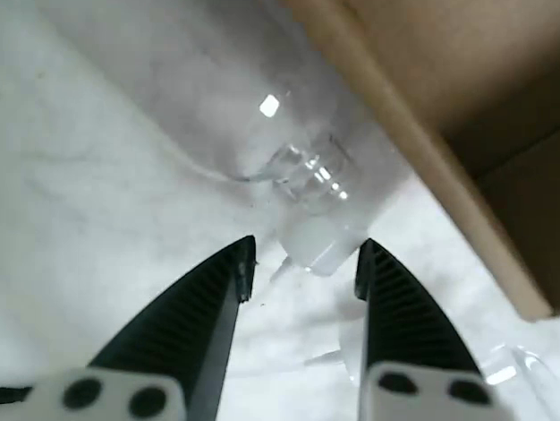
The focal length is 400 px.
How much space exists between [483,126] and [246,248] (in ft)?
0.244

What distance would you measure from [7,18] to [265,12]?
2.96 inches

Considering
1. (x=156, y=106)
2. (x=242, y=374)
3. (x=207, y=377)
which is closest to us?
(x=207, y=377)

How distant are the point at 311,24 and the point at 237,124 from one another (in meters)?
0.069

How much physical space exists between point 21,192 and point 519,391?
0.199 meters

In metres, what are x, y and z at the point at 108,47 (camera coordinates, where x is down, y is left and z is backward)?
(-0.045, 0.048, -0.114)

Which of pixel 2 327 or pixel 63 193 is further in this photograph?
pixel 2 327

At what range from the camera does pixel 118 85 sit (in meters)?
0.118

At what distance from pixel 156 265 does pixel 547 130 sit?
130mm

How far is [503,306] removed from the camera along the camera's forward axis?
0.137 meters

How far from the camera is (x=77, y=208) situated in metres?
0.143

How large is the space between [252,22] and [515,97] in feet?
0.226

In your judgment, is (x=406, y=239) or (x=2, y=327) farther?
(x=2, y=327)

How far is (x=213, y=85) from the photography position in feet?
0.371

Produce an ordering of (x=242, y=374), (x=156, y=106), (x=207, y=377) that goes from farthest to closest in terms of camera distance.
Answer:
(x=242, y=374) → (x=156, y=106) → (x=207, y=377)

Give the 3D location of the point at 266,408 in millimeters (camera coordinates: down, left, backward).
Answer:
(89, 6, -183)

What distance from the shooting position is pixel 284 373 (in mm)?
169

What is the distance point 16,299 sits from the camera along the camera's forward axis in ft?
0.563

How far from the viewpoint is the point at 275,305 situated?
0.498ft

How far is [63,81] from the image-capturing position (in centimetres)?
12.2

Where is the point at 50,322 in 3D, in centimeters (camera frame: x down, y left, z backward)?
(4.8, 9.8, -17.5)

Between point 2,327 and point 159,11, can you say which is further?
point 2,327

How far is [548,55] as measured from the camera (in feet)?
0.312
